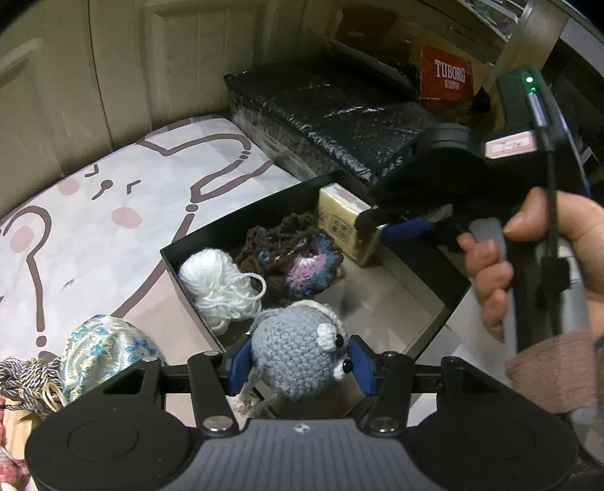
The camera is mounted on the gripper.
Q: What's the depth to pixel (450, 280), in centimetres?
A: 24.2 cm
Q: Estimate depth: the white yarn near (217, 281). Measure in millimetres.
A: 202 mm
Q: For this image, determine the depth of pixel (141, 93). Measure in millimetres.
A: 297 mm
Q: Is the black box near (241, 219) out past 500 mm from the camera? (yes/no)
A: no
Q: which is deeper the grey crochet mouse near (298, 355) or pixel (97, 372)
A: pixel (97, 372)
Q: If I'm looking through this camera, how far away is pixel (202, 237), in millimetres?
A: 211 mm
